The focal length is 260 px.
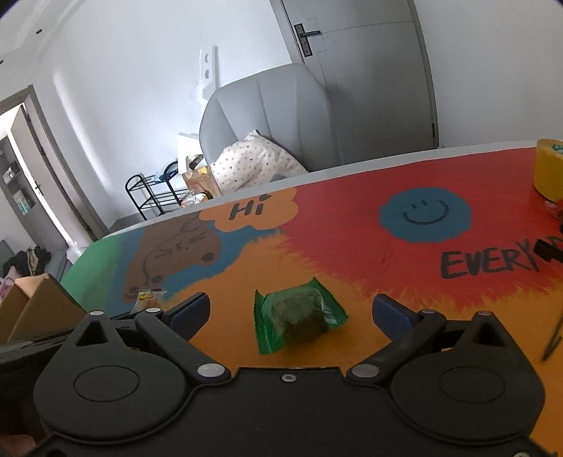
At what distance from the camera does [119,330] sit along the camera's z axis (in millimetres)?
74

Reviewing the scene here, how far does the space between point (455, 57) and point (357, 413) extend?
4.930ft

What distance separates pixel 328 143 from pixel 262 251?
1.939ft

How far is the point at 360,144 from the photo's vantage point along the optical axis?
174.7 cm

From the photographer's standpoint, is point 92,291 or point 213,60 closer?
point 92,291

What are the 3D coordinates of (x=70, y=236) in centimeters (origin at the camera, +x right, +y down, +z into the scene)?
(-286.0, 6.7, 255.0)

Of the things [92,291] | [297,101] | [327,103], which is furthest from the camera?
[297,101]

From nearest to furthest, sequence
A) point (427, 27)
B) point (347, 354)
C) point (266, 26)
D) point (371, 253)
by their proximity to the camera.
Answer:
point (347, 354)
point (371, 253)
point (427, 27)
point (266, 26)

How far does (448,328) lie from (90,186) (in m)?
3.122

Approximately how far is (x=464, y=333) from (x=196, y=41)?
79.03 inches

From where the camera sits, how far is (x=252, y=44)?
1386 millimetres

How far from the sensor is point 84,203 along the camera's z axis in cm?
217.3

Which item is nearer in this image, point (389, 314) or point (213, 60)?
point (389, 314)

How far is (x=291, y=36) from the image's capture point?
132.5 centimetres

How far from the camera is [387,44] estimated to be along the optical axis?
126.6 centimetres

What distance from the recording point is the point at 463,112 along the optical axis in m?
1.068

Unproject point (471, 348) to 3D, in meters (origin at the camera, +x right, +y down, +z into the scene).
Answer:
(0.052, 0.033, 0.056)

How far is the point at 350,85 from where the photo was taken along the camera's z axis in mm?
1494

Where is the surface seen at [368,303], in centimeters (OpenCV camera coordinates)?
(5.8, 5.2, 18.1)

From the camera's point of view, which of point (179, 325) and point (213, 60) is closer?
point (179, 325)

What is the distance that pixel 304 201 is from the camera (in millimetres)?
318

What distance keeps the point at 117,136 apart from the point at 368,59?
2146 mm

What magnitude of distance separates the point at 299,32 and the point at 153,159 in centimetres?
156.5
